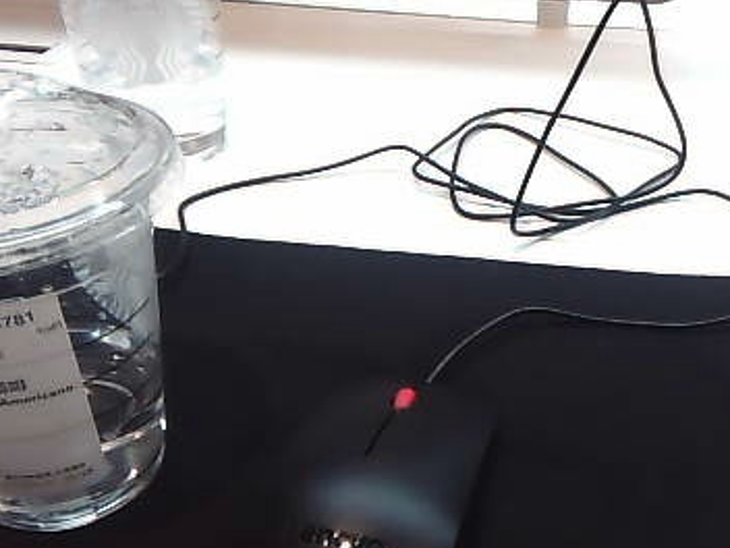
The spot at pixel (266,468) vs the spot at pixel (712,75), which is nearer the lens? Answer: spot at pixel (266,468)
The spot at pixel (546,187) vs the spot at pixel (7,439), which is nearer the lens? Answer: spot at pixel (7,439)
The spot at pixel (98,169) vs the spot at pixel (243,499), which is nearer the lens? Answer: spot at pixel (98,169)
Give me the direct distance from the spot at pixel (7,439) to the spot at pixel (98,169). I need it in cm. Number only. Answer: 7.7
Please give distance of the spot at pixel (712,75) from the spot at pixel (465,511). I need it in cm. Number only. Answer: 43.3
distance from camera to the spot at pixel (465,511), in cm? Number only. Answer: 25.9
